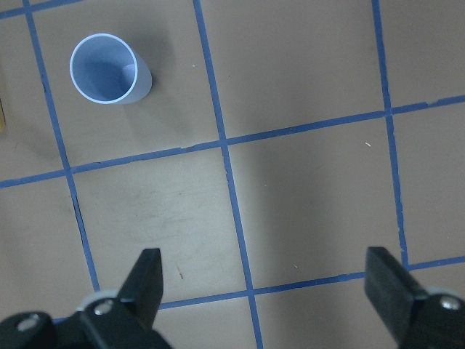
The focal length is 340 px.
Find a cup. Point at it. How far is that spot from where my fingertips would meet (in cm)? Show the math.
Where the fingertips would meet: at (262, 255), depth ≈ 15.9 cm
Cup: at (109, 73), depth ≈ 47.2 cm
Ahead = object depth − fingertip depth = 47.2 − 15.9 = 31.3 cm
Right of the fingertips ≈ -19.1 cm
Down from the fingertips ≈ -17.8 cm
Distance = √(ahead² + right² + down²) = √(31.3² + (-19.1)² + (-17.8)²) = 40.8 cm
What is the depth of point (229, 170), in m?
0.504
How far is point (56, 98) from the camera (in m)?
0.499
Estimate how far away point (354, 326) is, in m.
0.532
